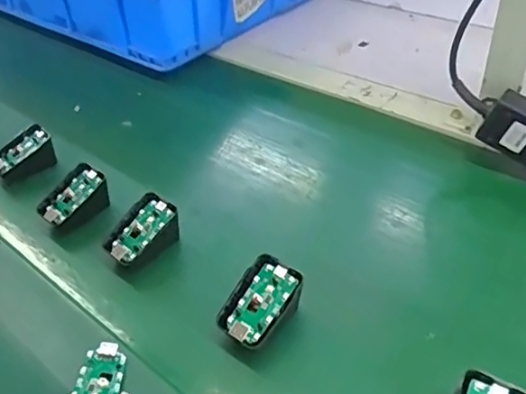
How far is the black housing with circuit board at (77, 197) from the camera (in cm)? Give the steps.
Endpoints: (103, 174), (52, 226)
Real span ≈ 7.3 cm
Span in pixels = sqrt((103 - 52)^2 + (226 - 174)^2) = 73 px
Focal length ≈ 550 px
Depth = focal length * real span / span in pixels = 550 * 7.3 / 73 = 55.0 cm
